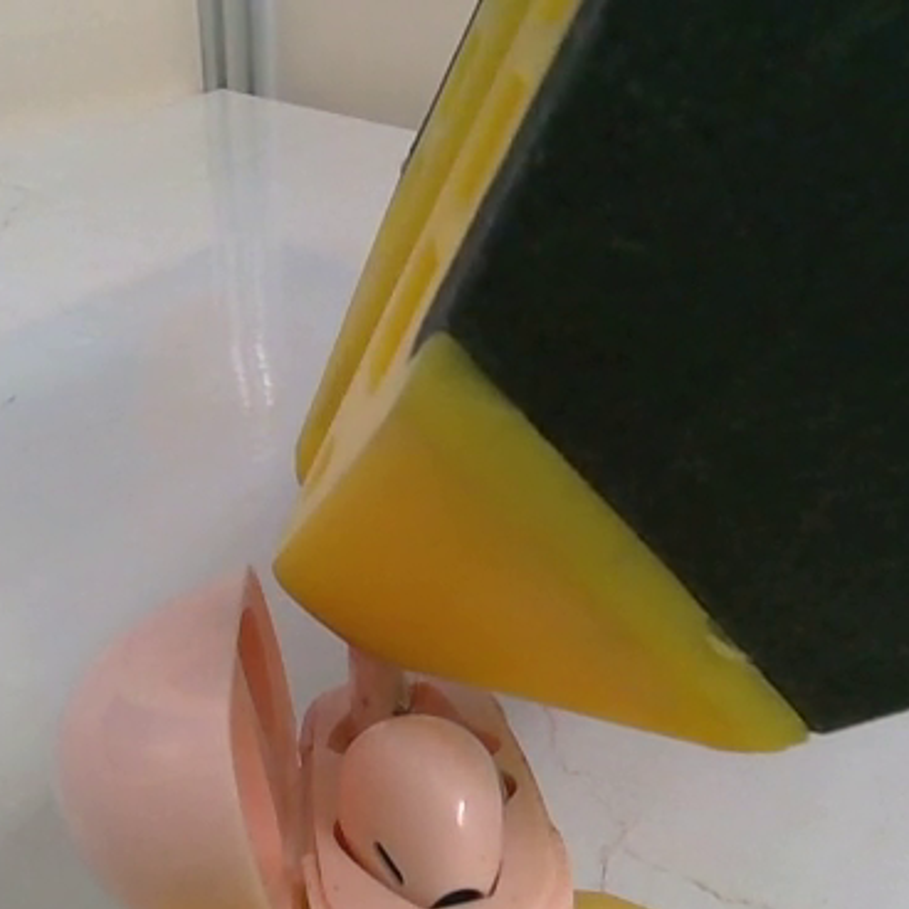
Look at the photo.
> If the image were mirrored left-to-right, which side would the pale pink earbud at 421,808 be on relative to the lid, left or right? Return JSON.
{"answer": "left"}
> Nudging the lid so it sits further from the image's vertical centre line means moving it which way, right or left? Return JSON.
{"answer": "left"}
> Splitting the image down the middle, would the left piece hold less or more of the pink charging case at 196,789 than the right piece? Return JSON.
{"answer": "more"}
